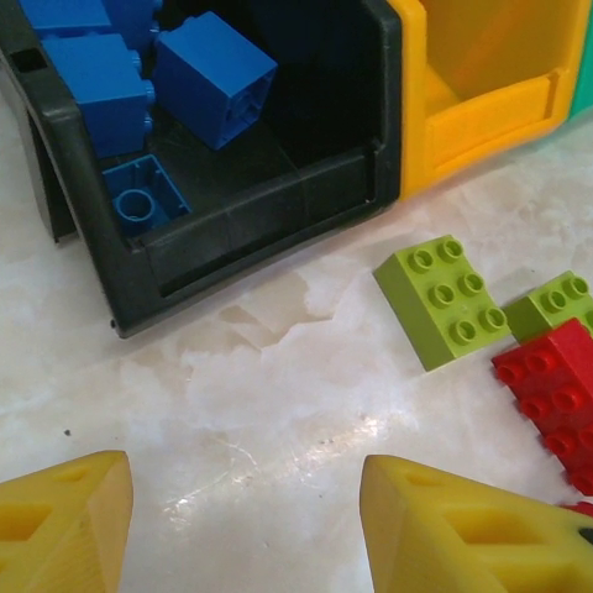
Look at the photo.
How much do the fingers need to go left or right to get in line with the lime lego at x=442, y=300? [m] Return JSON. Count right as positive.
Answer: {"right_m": 0.075}
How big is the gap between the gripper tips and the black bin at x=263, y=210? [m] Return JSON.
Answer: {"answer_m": 0.092}
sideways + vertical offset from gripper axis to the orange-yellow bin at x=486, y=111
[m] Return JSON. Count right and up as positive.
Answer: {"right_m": 0.102, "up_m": 0.054}
